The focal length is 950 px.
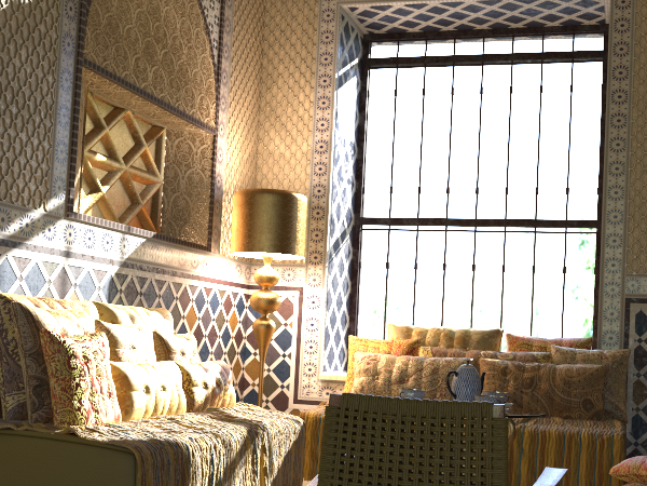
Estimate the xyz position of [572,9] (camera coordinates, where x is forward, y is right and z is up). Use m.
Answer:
(10.06, 2.61, 2.44)

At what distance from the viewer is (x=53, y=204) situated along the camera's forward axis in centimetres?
689

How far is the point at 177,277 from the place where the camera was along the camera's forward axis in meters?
8.71

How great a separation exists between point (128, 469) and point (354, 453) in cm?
262

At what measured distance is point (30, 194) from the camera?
261 inches

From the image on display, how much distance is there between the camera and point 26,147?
659 cm

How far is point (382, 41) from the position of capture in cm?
1126

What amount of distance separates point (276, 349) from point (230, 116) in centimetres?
248

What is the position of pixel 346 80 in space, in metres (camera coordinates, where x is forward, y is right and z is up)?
(10.67, 0.26, 1.79)

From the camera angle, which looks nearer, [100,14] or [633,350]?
[100,14]

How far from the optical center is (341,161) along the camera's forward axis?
10531mm

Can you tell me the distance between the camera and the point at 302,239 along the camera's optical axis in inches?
368

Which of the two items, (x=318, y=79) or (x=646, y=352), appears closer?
(x=646, y=352)

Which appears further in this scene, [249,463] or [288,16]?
[288,16]

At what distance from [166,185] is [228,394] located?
2.24 meters

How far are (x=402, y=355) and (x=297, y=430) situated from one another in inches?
67.2

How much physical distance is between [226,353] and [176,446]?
394cm

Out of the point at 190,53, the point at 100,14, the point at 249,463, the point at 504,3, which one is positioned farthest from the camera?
the point at 504,3

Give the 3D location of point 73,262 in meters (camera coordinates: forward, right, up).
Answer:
(7.13, -1.84, -0.15)

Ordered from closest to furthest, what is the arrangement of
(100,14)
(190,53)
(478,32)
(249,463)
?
(249,463), (100,14), (190,53), (478,32)

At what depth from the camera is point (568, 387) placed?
8434 mm

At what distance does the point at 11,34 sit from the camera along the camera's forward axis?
21.1 feet

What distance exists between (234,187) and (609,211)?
3.78m
